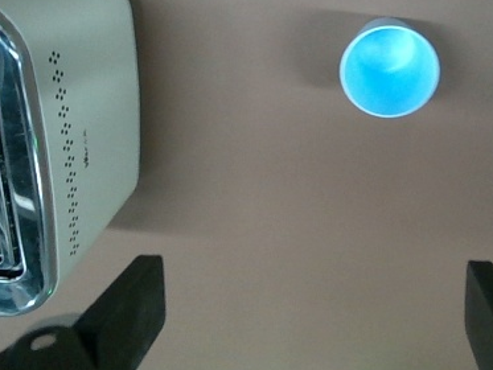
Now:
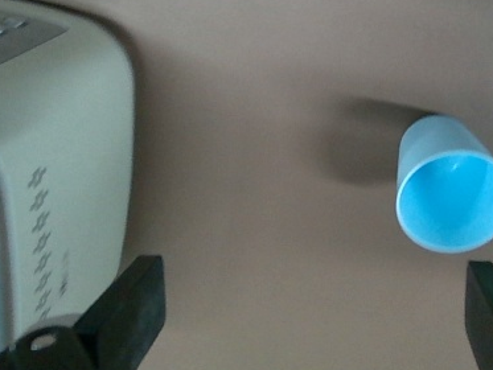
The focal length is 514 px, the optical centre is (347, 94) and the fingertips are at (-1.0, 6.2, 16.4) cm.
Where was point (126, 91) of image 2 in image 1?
[126, 16]
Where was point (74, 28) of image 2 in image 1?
out of view
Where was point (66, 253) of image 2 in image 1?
[85, 131]
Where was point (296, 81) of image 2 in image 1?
[262, 0]
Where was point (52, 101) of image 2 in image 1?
[63, 9]
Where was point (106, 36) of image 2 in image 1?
out of view
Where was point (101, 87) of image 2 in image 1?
[105, 9]
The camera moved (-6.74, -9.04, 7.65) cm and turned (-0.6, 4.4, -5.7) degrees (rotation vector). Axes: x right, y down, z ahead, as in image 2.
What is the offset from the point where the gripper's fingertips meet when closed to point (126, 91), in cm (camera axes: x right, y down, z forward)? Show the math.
Same point in image 1: (126, 16)
Lens distortion: small
Without the rotation = (126, 16) rotated by (0.6, -4.4, 5.7) degrees = (87, -17)
Shift in y = -17 − 91 = -108 px
Pixels from centre = -17 − 94 = -111 px
Depth = (focal length × move down − pixels from centre × move ahead) / shift = (514 × (-9.04) − (-111) × 7.65) / (-108) = (-4646.56 − (-849.15)) / (-108) = -3797.41 / (-108) = 35.2 cm
Right of the camera ≈ -15.3 cm
Down from the camera ≈ -0.2 cm
Offset = (right, down, depth) − fingertips = (-15.3, -0.2, 35.2) − (-1.0, 6.2, 16.4) = (-14.3, -6.4, 18.8) cm
Is that point where the fingertips would close? no
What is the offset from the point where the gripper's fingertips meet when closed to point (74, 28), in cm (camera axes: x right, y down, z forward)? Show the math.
Same point in image 1: out of view, so can't triangulate
Depth ≈ 33.1 cm
Right of the camera ≈ -17.8 cm
Down from the camera ≈ -4.3 cm
Offset = (right, down, depth) − fingertips = (-17.8, -4.3, 33.1) − (-1.0, 6.2, 16.4) = (-16.8, -10.5, 16.7) cm
Is that point where the fingertips would close? no
